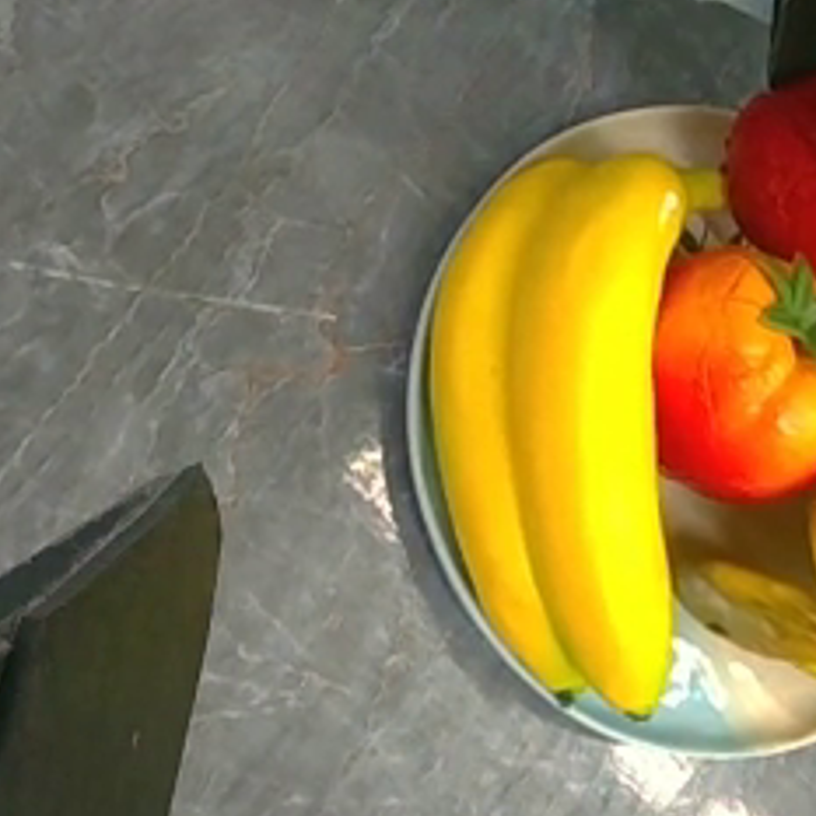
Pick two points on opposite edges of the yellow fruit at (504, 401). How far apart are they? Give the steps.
Actual size ≈ 13.4 cm
Edge pixels: (504, 183), (504, 646)
Size in pixels = 646 - 183 = 463 px
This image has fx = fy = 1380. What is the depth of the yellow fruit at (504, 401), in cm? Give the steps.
Depth = focal length × actual size / size in pixels = 1380 × 13.4 / 463 = 39.9 cm
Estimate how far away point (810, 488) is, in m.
0.393
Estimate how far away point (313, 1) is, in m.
0.427
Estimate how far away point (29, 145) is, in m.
0.387
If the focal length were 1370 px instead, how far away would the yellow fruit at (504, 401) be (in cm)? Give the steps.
Depth = focal length × actual size / size in pixels = 1370 × 13.4 / 463 = 39.7 cm
